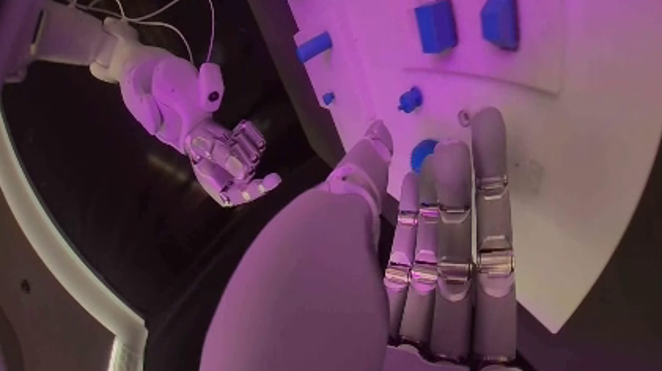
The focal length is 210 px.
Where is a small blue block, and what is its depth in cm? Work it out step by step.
Pixel: (437, 29)
Opposite edges: (432, 4), (441, 50)
Size in the image = sqrt((441 - 432)^2 + (50 - 4)^2) = 47 px
Real size: about 2.0 cm
Distance from the camera = focal length * real size / size in the image = 210 * 2.0 / 47 = 8.9 cm
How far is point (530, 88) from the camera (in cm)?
7.7
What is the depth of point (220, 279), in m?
0.916
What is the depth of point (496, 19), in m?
0.058
